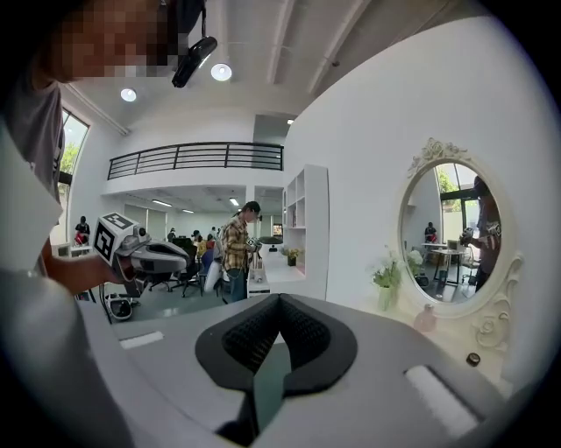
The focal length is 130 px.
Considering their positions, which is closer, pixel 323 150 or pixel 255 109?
pixel 323 150

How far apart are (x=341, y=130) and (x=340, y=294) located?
1412mm

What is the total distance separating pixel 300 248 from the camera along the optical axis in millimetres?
1700

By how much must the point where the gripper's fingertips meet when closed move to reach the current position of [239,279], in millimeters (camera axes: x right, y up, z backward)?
(-429, -502, -1286)

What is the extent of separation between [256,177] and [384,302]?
3.372 m

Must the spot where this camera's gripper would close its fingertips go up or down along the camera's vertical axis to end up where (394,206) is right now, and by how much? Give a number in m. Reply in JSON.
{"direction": "up", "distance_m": 0.175}

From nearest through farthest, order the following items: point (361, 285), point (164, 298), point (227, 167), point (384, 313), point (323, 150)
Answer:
point (384, 313)
point (361, 285)
point (323, 150)
point (164, 298)
point (227, 167)

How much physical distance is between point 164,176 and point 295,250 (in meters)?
4.079

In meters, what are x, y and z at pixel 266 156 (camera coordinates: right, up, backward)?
(-0.337, 2.008, -3.369)

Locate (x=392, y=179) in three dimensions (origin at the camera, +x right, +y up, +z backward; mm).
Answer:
(597, 263, -557)

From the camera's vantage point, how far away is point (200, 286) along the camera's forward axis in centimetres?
249.9

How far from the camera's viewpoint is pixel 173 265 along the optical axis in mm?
198

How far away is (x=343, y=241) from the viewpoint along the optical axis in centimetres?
103.8

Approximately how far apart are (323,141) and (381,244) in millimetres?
1217

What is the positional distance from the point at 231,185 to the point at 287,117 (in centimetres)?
276.1

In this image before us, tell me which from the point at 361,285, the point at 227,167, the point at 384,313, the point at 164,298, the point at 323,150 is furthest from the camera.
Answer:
the point at 227,167

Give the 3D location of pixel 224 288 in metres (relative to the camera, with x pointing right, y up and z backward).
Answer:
(-1.103, -1.197, -2.475)

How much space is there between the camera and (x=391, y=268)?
516mm

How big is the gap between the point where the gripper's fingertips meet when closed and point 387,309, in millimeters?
746

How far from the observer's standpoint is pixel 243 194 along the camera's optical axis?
3807mm

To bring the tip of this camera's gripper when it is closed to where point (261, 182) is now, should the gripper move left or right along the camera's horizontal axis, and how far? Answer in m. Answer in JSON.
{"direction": "left", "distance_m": 0.435}

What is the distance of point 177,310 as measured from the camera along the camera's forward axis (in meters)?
1.585

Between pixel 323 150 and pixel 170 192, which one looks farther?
pixel 170 192

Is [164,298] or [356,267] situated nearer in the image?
[356,267]

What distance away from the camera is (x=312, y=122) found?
1.519m

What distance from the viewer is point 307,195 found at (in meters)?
1.245

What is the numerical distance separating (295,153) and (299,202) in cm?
135.6
